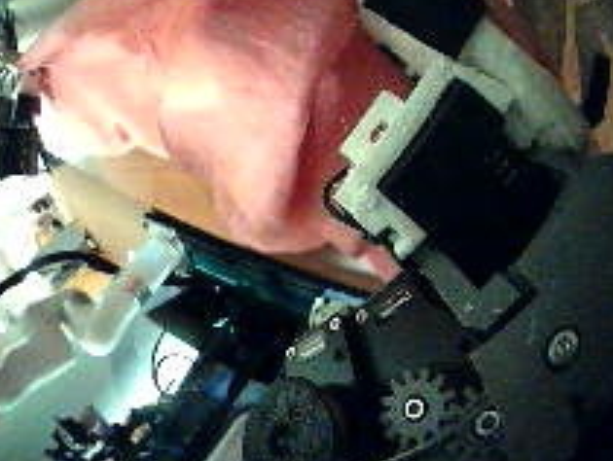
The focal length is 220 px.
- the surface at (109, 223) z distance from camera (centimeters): 261.1
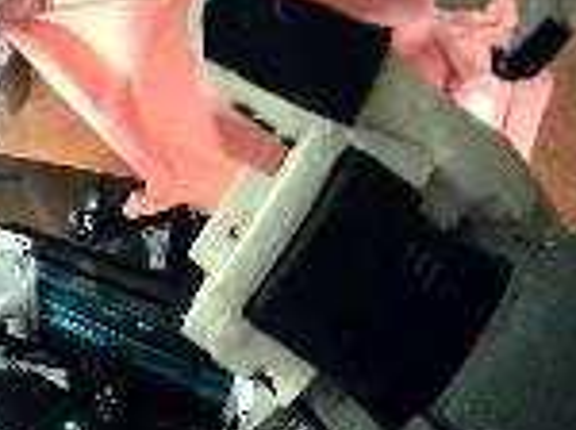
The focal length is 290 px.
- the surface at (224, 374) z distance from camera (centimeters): 32.0
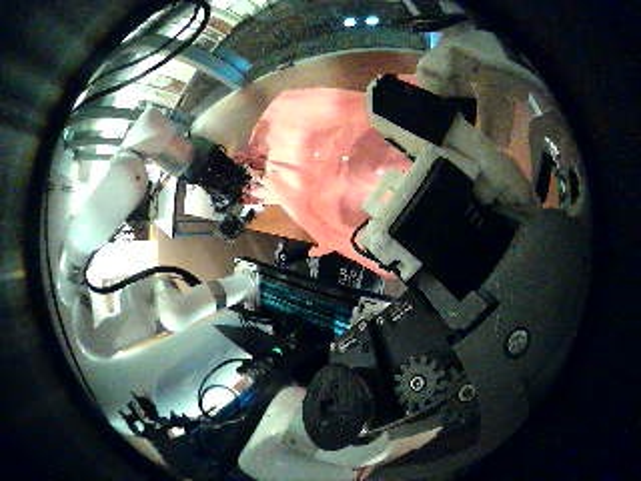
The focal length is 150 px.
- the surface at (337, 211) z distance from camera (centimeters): 31.8
